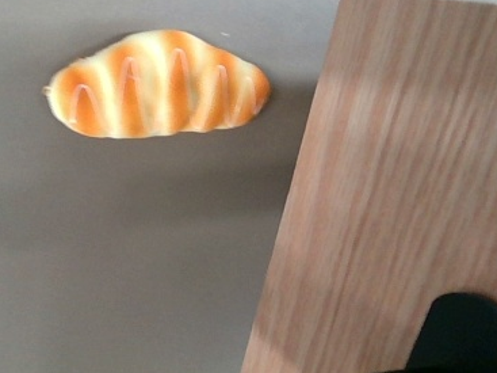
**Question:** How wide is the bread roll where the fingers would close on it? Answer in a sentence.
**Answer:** The true width of the bread roll is 6.0 cm.

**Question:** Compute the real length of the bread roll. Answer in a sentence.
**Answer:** In the real world, the longest dimension of the bread roll is about 13.6 cm.

